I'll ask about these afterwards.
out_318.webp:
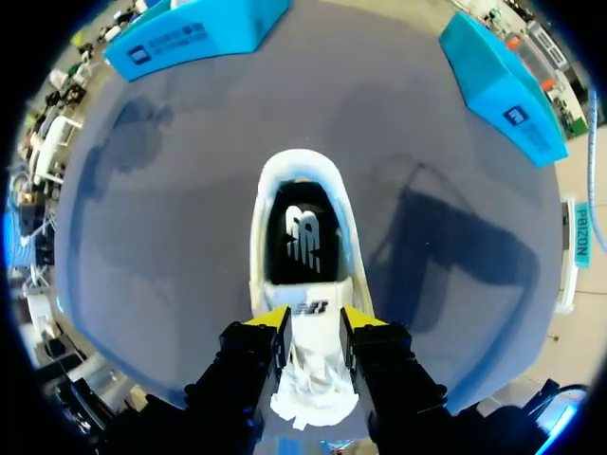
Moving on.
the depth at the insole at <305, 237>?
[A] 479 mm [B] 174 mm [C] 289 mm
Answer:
[B] 174 mm
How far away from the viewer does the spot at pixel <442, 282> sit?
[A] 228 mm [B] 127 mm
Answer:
[A] 228 mm
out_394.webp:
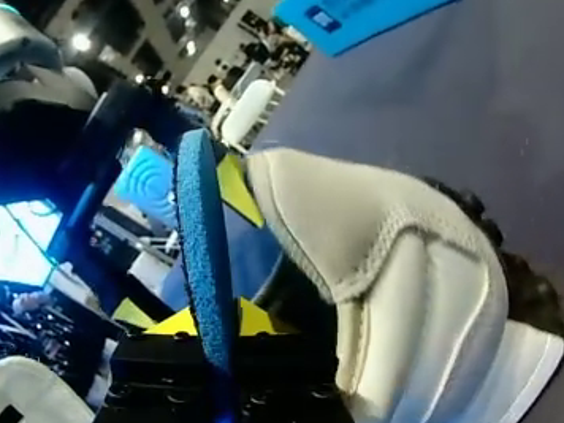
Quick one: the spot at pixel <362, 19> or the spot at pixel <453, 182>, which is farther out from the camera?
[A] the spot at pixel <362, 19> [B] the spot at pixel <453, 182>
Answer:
[A] the spot at pixel <362, 19>
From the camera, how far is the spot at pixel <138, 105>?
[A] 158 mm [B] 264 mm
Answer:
[A] 158 mm
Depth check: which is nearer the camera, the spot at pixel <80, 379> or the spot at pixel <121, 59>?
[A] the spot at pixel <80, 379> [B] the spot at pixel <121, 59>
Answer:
[A] the spot at pixel <80, 379>
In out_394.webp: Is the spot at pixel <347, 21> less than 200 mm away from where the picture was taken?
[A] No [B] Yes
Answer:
[A] No
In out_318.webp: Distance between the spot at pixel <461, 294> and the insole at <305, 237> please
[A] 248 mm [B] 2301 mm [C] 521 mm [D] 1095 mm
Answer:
[A] 248 mm
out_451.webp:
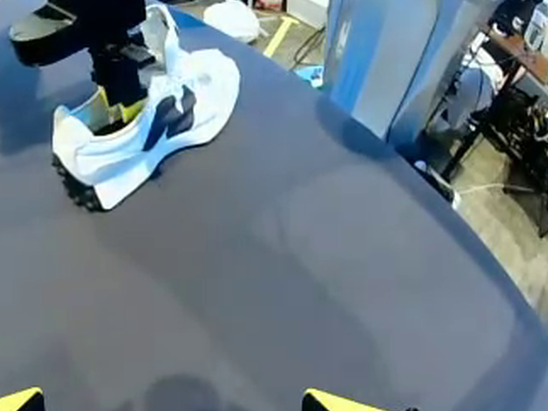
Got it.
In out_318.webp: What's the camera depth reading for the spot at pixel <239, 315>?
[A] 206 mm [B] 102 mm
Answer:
[A] 206 mm
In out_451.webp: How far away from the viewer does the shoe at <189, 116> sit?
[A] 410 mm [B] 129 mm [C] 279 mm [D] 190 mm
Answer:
[A] 410 mm
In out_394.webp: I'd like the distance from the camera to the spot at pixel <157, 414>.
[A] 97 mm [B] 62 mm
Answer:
[B] 62 mm
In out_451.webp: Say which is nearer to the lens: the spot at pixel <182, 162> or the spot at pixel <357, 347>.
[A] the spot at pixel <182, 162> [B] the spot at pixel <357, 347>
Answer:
[B] the spot at pixel <357, 347>
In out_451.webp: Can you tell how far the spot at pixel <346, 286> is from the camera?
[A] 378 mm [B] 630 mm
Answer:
[A] 378 mm
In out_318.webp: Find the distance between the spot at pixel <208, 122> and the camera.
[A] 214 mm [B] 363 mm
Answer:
[A] 214 mm
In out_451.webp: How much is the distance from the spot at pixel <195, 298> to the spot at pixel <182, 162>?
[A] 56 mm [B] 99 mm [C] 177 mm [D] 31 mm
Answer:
[C] 177 mm
